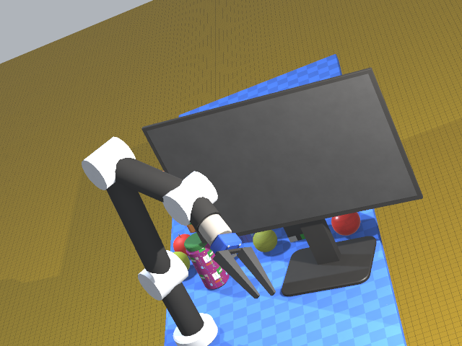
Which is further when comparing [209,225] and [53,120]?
[53,120]

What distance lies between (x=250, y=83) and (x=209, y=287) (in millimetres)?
2932

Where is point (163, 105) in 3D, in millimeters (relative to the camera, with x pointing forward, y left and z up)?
(5771, 353, 353)

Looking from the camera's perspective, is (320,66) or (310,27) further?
(310,27)

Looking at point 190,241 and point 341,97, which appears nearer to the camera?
point 341,97

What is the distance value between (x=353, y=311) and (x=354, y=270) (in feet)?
0.440

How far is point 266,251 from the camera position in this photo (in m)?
2.757

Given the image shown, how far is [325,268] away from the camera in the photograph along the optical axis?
101.97 inches

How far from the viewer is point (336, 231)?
2.669m

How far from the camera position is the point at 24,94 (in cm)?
677.6

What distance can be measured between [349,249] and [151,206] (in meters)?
2.373

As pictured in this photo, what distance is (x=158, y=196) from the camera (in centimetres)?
226.6

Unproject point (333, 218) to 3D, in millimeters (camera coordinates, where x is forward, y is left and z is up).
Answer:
(2664, -248, -109)

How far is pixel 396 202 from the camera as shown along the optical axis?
2.446 m

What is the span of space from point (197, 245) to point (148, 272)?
23.0cm

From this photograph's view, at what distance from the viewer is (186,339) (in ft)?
8.335

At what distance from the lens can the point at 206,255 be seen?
8.769ft
